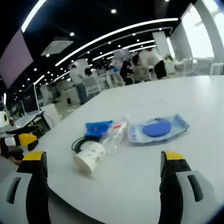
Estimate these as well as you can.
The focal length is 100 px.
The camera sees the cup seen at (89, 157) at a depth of 23 cm.
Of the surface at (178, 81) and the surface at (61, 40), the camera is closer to the surface at (178, 81).
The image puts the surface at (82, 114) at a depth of 70 cm.
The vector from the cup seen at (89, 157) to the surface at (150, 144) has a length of 18 cm.
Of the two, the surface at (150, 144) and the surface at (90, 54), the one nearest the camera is the surface at (150, 144).
